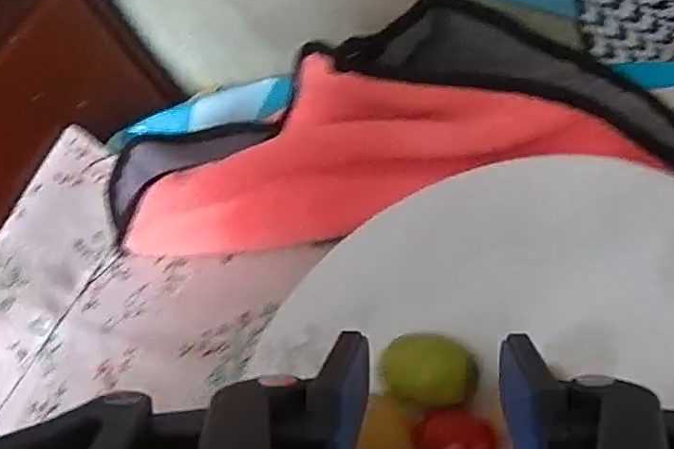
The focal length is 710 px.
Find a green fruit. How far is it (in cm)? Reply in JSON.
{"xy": [428, 369], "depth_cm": 22.3}
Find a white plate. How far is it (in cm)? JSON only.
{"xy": [628, 275], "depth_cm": 24.0}
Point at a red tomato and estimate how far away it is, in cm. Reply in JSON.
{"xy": [455, 439], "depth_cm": 21.0}
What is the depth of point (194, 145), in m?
0.39
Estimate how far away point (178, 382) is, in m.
0.30
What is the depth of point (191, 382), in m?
0.30
